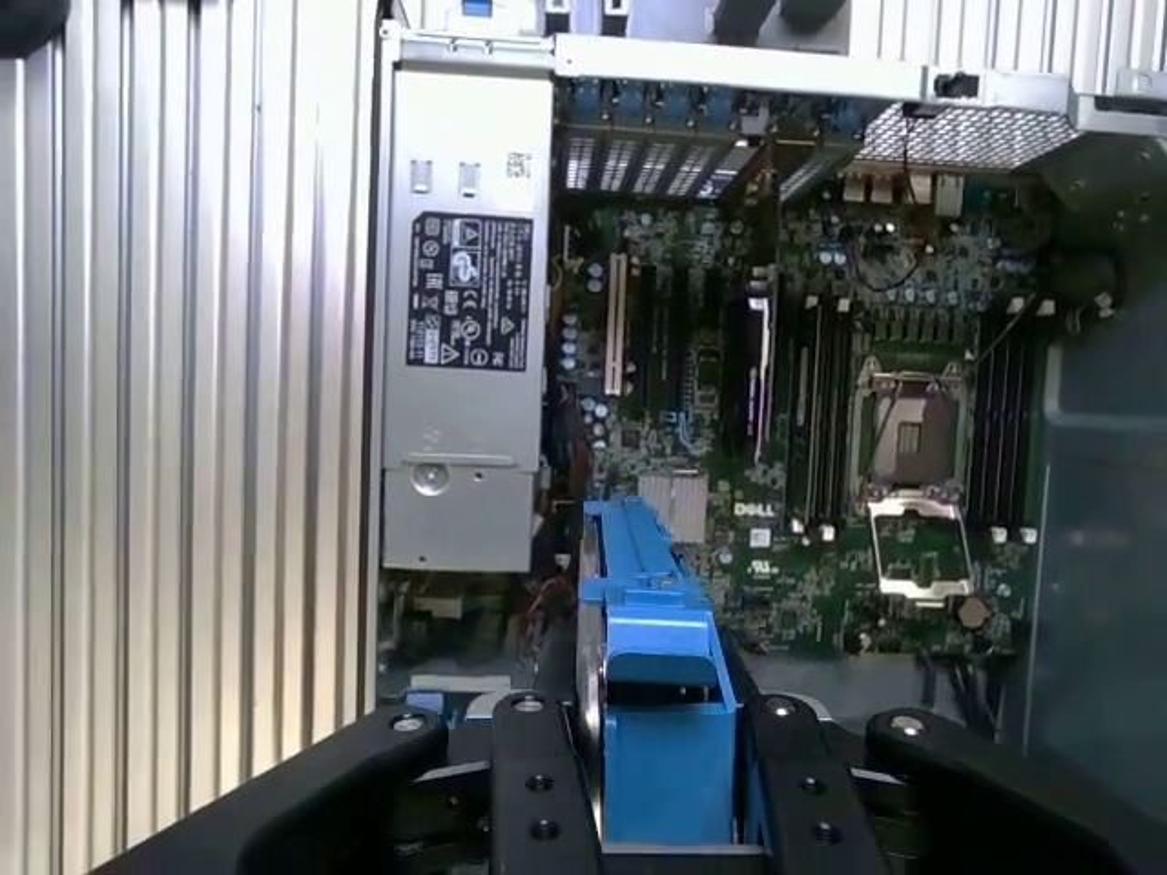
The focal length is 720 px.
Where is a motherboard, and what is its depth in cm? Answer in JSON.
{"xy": [808, 378], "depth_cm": 45.2}
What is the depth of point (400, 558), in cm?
30.5
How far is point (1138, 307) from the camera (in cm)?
40.1
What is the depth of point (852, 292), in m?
0.453
